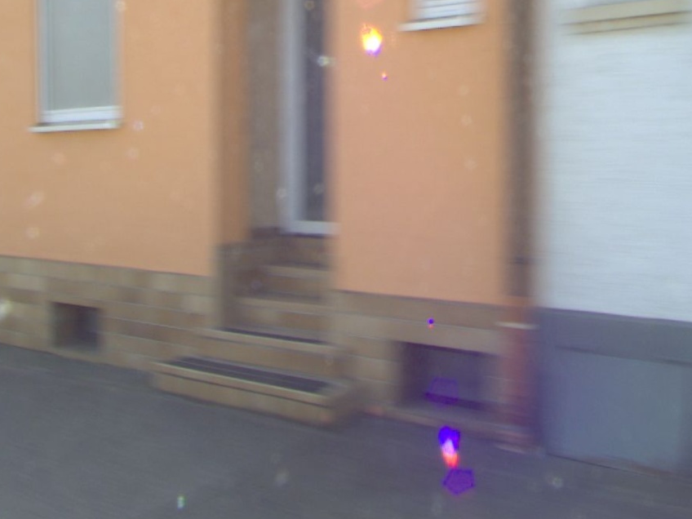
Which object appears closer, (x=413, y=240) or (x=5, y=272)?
(x=413, y=240)

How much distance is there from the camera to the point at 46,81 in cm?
675

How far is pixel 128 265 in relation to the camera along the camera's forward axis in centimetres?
618

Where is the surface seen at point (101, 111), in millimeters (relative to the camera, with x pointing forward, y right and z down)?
(6360, -1910, -1127)

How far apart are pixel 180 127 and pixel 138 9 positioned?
951mm

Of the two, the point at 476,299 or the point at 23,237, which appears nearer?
the point at 476,299

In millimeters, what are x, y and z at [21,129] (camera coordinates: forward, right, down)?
(6938, -2740, -1074)

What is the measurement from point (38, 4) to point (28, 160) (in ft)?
4.09

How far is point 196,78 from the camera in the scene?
5.59 metres

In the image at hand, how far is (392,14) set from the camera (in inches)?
181

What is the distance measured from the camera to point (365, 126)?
4.81m

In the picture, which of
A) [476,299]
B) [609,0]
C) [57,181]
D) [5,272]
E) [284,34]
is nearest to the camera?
[609,0]

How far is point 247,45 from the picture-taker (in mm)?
5830

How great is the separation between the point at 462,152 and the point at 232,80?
6.46 ft

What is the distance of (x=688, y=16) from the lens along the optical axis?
3647 millimetres

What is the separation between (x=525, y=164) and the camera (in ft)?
13.4

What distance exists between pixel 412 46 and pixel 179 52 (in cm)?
195

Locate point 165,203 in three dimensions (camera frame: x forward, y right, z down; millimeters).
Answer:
(5933, -1308, -399)

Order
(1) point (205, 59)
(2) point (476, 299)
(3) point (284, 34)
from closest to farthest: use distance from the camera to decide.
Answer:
(2) point (476, 299) < (1) point (205, 59) < (3) point (284, 34)

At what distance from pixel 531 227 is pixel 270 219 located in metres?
2.53

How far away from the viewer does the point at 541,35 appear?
160 inches

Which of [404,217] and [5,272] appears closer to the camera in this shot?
[404,217]

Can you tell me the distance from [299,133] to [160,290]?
1515 mm
